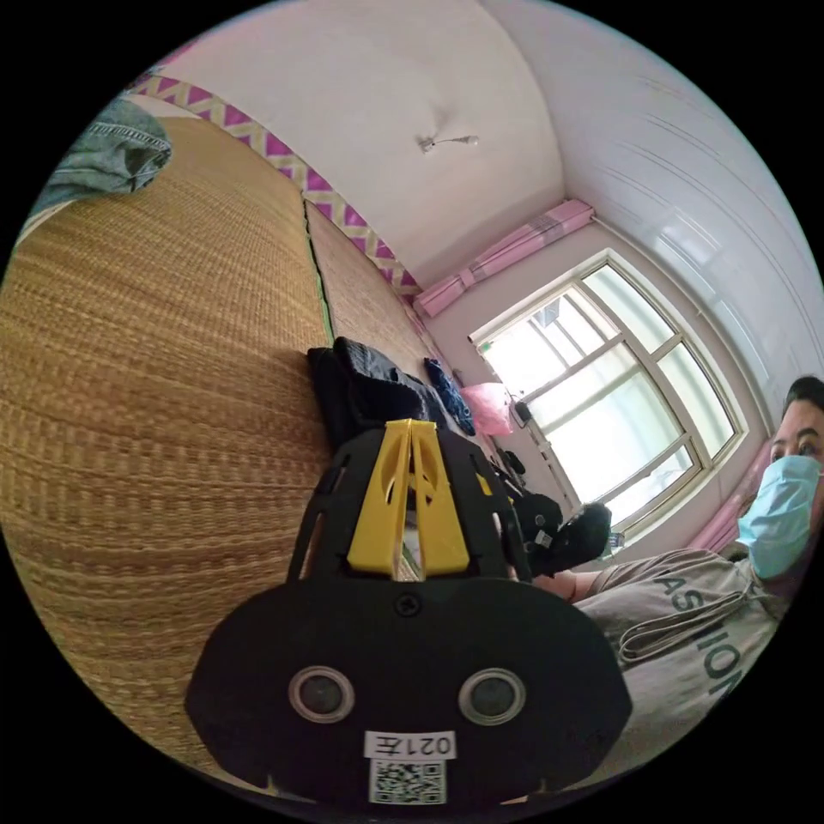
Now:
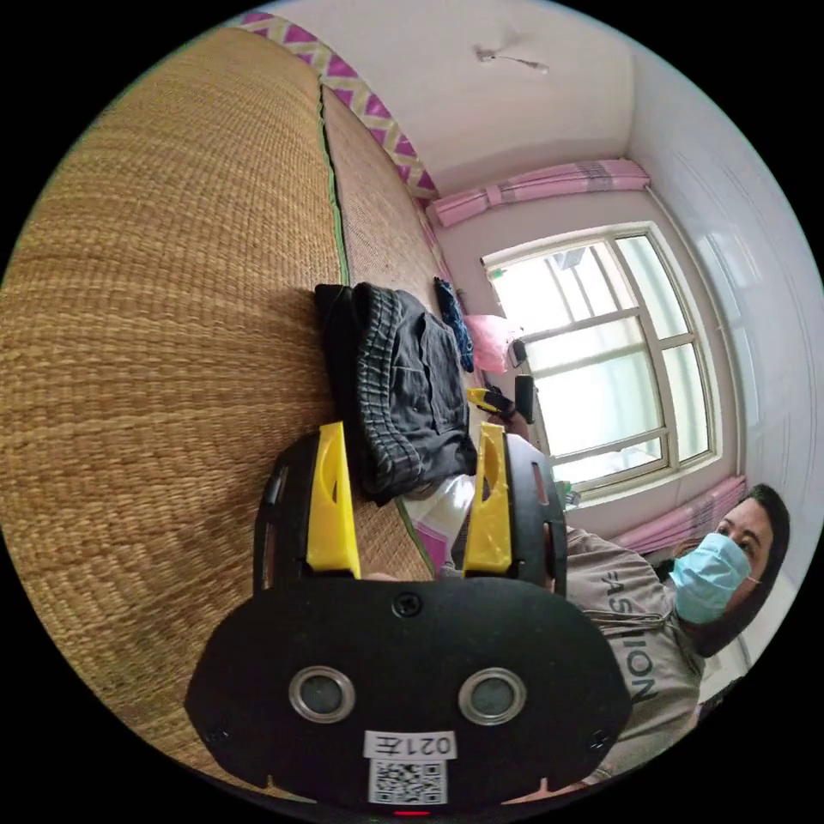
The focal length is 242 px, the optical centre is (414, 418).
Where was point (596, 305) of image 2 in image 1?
[585, 346]
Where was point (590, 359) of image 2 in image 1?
[593, 397]
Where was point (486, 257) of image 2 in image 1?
[472, 334]
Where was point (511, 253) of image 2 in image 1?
[495, 324]
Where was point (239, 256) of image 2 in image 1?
[254, 325]
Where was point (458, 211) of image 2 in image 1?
[440, 300]
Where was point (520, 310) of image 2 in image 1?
[516, 374]
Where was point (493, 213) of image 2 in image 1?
[470, 294]
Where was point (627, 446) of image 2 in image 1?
[656, 467]
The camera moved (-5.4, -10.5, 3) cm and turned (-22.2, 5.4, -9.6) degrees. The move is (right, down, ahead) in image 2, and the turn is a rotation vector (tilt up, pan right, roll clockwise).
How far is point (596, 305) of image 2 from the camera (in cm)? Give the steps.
In image 1: (585, 346)
Lens distortion: too large to triangulate
Estimated depth ≈ 163.3 cm
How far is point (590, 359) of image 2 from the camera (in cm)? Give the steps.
In image 1: (593, 397)
Lens distortion: too large to triangulate
Estimated depth ≈ 171.7 cm
